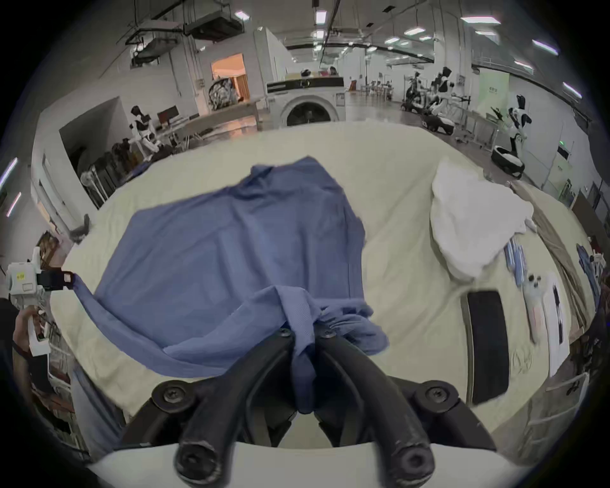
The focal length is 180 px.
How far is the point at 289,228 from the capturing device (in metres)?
0.31

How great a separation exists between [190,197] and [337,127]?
0.67 metres

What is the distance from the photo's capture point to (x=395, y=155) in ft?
1.50

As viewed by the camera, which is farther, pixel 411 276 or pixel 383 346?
pixel 411 276

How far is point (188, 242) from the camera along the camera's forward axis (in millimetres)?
323

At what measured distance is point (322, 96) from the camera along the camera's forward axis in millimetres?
1043

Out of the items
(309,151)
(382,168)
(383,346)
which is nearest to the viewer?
(383,346)

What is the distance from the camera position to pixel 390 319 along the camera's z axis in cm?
19.1

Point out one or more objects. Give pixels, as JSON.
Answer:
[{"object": "white garment", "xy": [471, 218]}]

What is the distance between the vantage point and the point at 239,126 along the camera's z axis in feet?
14.28

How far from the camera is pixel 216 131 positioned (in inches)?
169.01

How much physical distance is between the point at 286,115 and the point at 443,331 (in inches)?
60.46

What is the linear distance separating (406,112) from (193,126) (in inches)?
247.71

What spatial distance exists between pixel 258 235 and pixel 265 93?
135.7cm

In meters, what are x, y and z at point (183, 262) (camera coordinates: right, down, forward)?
(-0.230, 0.035, 0.291)

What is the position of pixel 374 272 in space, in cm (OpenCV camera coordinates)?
(9.6, 3.9, 23.6)

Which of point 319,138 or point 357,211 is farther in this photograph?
point 319,138

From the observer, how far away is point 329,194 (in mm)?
342
